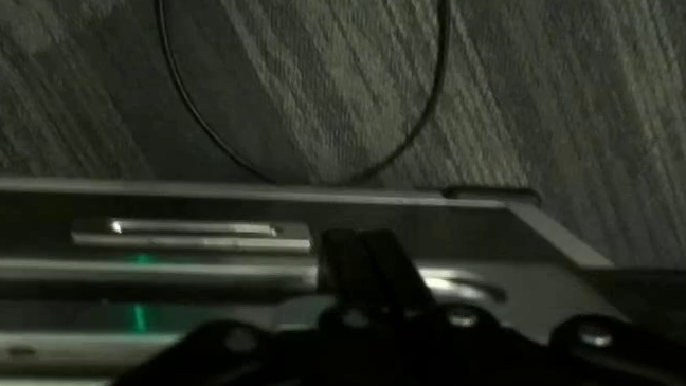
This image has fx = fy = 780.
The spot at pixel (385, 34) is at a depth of 1269 millimeters.
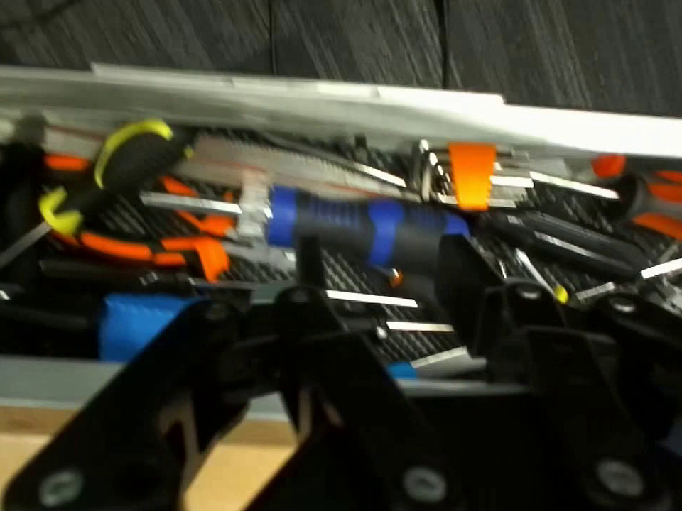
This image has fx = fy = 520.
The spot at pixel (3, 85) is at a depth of 290 millimeters.
